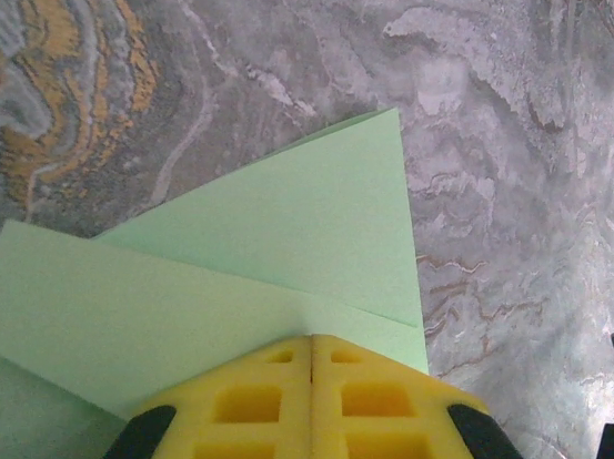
Would the gripper have to move left or right to meet the green paper at (114, 324)?
Answer: Should be left.
In the robot's wrist image, does the tool tip move up or down to aim at the green paper at (114, 324)?
Answer: Up in the wrist-cam view.
